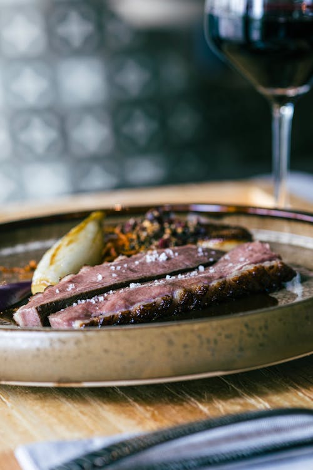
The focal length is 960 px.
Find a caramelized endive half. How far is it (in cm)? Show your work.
Location: (71, 252)
Edges: (31, 289), (104, 216)
Span in the image = sqrt((104 - 31)**2 + (289 - 216)**2) = 103 px
Actual span ~ 6.4 cm
Depth = focal length * actual span / span in the image = 960 * 6.4 / 103 = 59.7 cm
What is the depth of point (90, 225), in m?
0.623
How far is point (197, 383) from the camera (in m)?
0.476
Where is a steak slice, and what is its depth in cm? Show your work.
Location: (182, 291)
Edges: (51, 324), (285, 264)
Span in the image = sqrt((285 - 51)**2 + (324 - 264)**2) = 242 px
Actual span ~ 12.8 cm
Depth = focal length * actual span / span in the image = 960 * 12.8 / 242 = 50.8 cm
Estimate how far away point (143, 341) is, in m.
0.441
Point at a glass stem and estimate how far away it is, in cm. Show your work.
Location: (282, 150)
Edges: (280, 207), (284, 104)
Span in the image = sqrt((284 - 280)**2 + (207 - 104)**2) = 103 px
Actual span ~ 7.9 cm
Depth = focal length * actual span / span in the image = 960 * 7.9 / 103 = 73.6 cm
